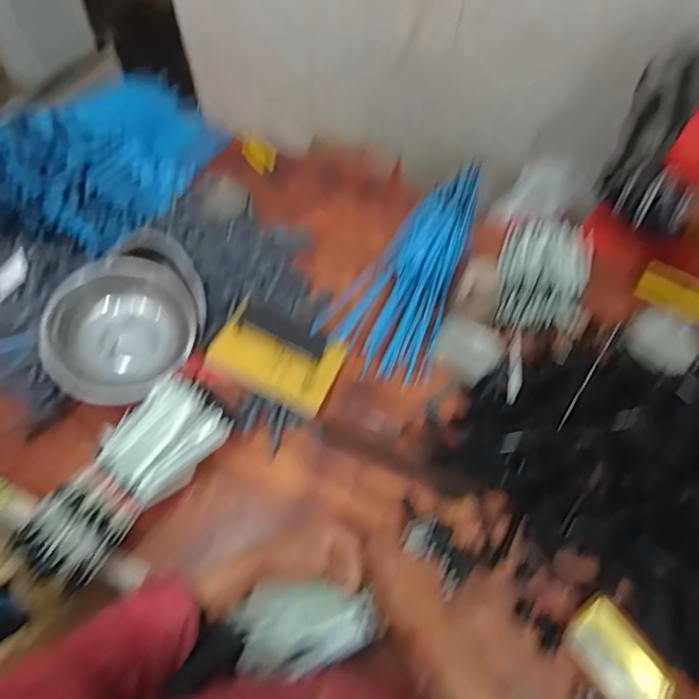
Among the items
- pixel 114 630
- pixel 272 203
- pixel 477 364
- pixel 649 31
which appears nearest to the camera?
pixel 114 630

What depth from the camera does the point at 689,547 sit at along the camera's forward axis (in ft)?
2.378

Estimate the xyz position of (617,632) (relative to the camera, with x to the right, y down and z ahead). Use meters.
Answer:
(0.375, 0.395, 0.659)

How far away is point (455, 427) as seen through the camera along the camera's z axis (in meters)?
0.807

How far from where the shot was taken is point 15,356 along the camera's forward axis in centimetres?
87.2

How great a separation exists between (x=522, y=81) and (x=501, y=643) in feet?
5.965

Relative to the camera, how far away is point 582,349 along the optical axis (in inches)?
35.52

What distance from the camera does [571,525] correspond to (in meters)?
0.733

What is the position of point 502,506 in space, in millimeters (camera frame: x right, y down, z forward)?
(242, 248, 748)

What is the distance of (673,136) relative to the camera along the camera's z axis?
1.138m

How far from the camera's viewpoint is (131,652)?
0.424 meters

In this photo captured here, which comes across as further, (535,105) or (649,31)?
(535,105)

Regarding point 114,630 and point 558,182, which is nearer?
point 114,630

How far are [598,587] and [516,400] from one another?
0.302 metres

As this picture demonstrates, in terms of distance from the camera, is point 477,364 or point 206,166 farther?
point 206,166

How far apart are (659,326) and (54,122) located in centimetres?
132.1

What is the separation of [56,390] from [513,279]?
0.909 meters

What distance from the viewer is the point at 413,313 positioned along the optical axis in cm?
88.6

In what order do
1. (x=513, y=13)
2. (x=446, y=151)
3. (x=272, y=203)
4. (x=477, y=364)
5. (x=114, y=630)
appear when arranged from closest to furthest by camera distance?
(x=114, y=630) < (x=477, y=364) < (x=272, y=203) < (x=513, y=13) < (x=446, y=151)

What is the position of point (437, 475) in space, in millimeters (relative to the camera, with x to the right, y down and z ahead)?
(144, 206, 770)

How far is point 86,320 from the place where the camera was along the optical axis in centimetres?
81.1

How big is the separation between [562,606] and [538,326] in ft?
1.626

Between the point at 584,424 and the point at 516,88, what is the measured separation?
1494mm
